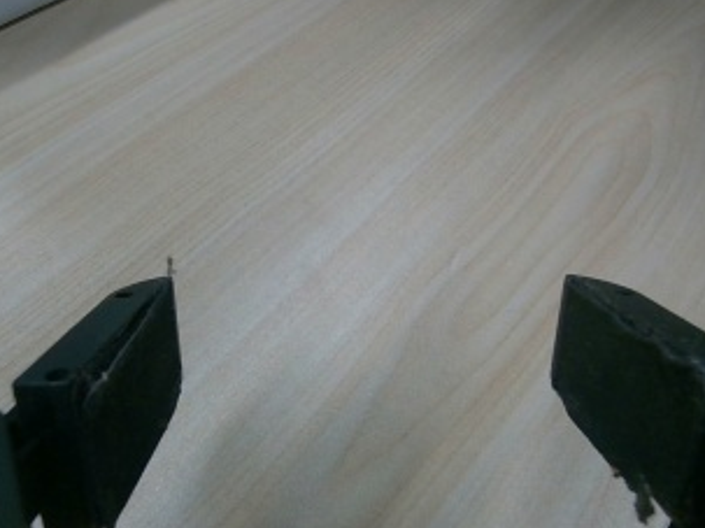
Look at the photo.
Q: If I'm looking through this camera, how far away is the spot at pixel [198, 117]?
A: The spot at pixel [198, 117] lies at roughly 7.0 inches from the camera.
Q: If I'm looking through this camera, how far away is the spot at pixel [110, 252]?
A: The spot at pixel [110, 252] lies at roughly 5.7 inches from the camera.
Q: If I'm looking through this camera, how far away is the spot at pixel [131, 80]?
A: The spot at pixel [131, 80] lies at roughly 7.3 inches from the camera.
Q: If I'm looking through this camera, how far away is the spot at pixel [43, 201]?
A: The spot at pixel [43, 201] lies at roughly 6.0 inches from the camera.
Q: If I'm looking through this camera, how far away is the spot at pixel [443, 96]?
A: The spot at pixel [443, 96] lies at roughly 7.7 inches from the camera.
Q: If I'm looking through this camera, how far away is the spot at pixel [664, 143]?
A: The spot at pixel [664, 143] lies at roughly 7.7 inches from the camera.
